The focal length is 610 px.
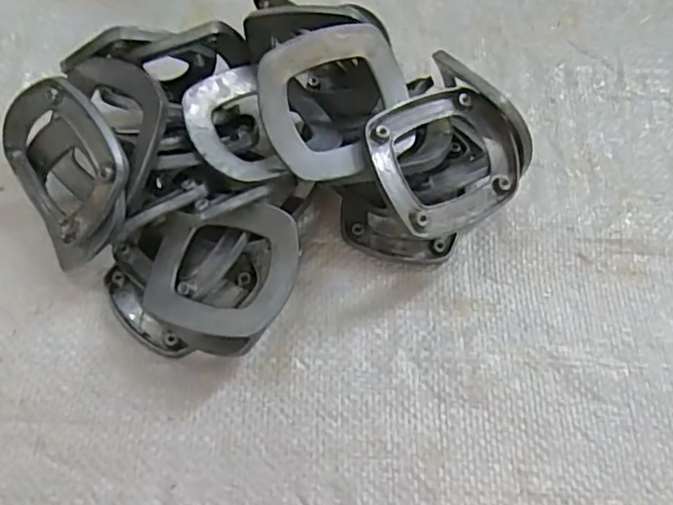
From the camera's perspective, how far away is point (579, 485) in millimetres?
245

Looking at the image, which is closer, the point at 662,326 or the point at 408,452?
the point at 408,452

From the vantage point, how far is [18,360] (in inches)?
10.21

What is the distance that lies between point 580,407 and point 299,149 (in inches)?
6.30

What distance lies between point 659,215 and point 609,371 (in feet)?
0.281

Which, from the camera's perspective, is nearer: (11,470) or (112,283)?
(11,470)

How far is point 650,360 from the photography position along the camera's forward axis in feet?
0.882

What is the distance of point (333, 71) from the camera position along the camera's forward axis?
0.326 metres

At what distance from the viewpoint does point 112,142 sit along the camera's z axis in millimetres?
240

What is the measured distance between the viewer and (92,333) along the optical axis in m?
0.265

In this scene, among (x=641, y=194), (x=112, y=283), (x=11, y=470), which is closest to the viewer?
(x=11, y=470)

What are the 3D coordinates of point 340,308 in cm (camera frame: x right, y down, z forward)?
(0.2, 2.5, 27.5)

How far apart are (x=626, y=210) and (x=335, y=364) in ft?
0.527

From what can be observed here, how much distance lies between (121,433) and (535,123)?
25.0cm

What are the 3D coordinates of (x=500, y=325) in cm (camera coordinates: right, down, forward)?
(7.3, 3.2, 27.3)

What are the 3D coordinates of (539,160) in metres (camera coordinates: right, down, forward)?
(0.103, -0.047, 0.311)

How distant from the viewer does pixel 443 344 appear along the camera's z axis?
0.882 ft

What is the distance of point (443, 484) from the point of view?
0.801 ft

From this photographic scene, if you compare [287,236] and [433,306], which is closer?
[287,236]

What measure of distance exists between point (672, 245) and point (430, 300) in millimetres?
121

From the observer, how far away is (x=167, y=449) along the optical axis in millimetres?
246

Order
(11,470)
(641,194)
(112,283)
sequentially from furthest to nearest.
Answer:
1. (641,194)
2. (112,283)
3. (11,470)

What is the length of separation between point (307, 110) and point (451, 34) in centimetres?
12.2
